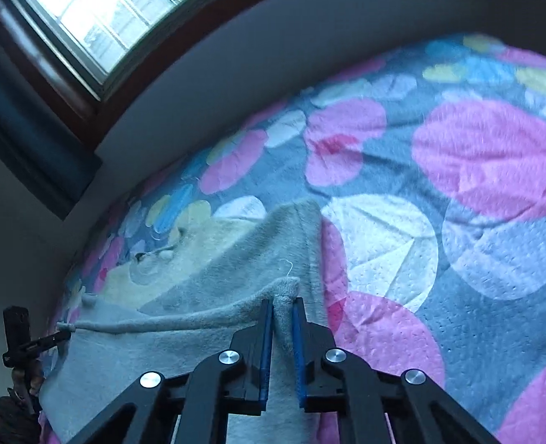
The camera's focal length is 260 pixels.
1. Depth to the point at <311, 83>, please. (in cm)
51.7 cm
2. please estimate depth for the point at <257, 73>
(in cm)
54.5 cm
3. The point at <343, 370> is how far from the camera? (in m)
0.068 m
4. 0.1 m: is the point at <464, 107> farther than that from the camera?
yep
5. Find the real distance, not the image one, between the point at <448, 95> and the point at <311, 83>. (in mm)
350 mm
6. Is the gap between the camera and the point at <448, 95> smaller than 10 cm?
nope
